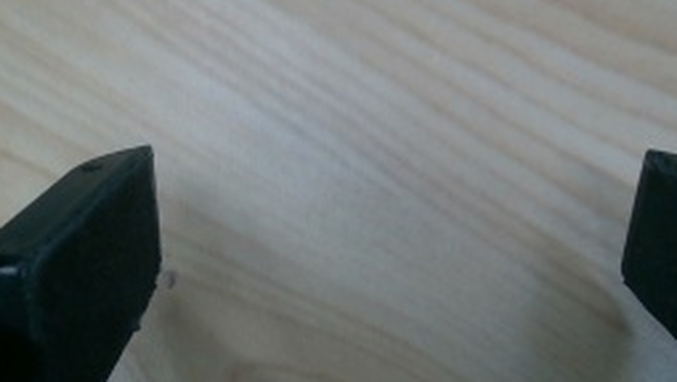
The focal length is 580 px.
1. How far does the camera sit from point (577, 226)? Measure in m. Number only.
0.114
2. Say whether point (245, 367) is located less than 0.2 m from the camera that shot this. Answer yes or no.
yes
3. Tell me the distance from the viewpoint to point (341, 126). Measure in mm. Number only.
125
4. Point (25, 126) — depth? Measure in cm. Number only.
12.5
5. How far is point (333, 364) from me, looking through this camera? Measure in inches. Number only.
4.1
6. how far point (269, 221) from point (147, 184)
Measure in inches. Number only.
1.3
